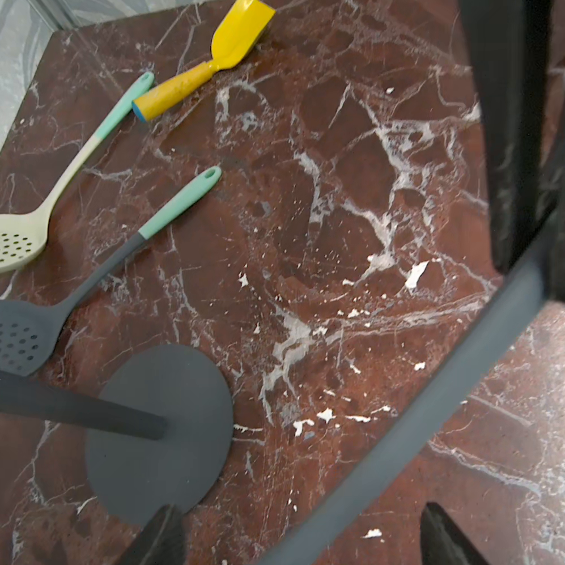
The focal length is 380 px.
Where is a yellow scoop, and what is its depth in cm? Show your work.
Position in the image: (249, 16)
Edge pixels: (146, 121), (264, 4)
Size in the image = √((264 − 146)² + (121 − 4)²) = 166 px
Actual size ≈ 19.7 cm
Distance = focal length × actual size ÷ size in the image = 380 × 19.7 ÷ 166 = 45.1 cm
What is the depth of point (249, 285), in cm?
36.2
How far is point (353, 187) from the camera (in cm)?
37.2
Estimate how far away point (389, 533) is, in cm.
26.6
